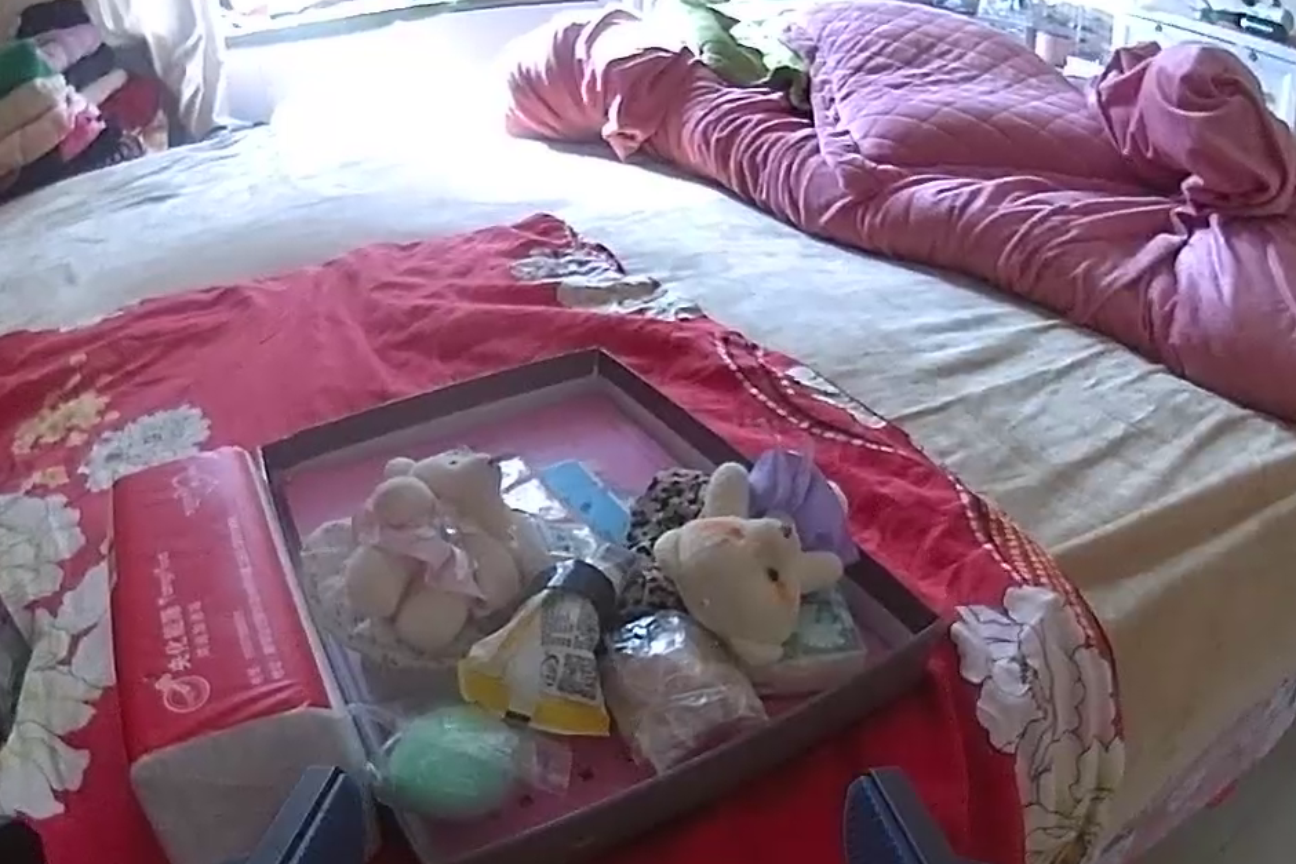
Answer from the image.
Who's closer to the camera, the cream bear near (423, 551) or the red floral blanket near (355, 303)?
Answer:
The cream bear
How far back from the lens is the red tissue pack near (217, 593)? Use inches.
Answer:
Around 11.2in
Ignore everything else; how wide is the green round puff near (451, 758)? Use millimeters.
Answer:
Around 48mm
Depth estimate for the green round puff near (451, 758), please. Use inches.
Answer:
Around 10.9in
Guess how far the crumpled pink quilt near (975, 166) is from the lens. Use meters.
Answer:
Around 0.764m
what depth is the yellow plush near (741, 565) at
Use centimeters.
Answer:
Around 31.4cm
